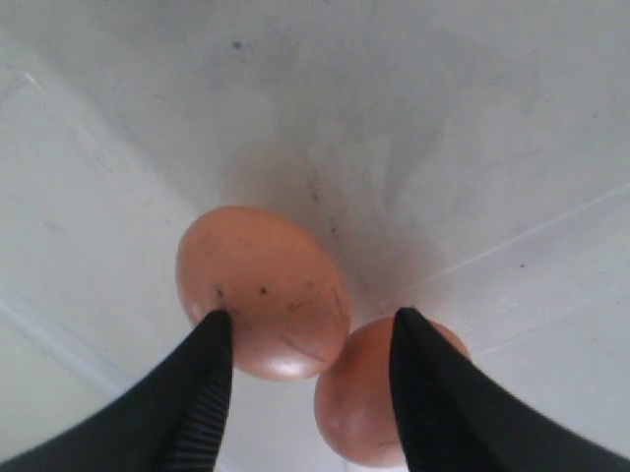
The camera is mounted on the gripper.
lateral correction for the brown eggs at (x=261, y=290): Left 1.2 centimetres.
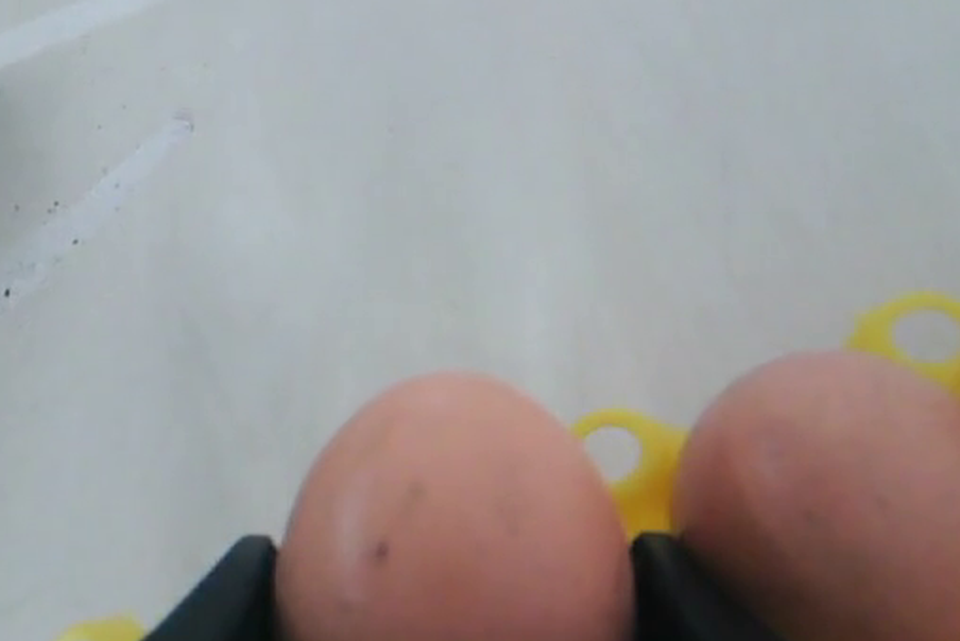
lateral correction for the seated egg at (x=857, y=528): Right 4.6 centimetres.
